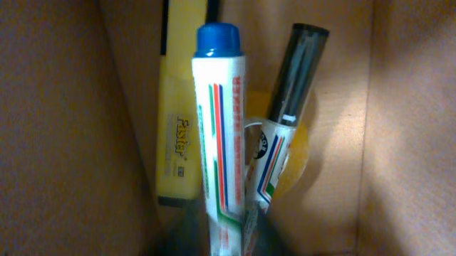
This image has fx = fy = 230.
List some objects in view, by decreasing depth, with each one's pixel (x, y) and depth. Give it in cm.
yellow highlighter: [178, 162], 12.5 cm
white marker black cap: [306, 43], 7.3 cm

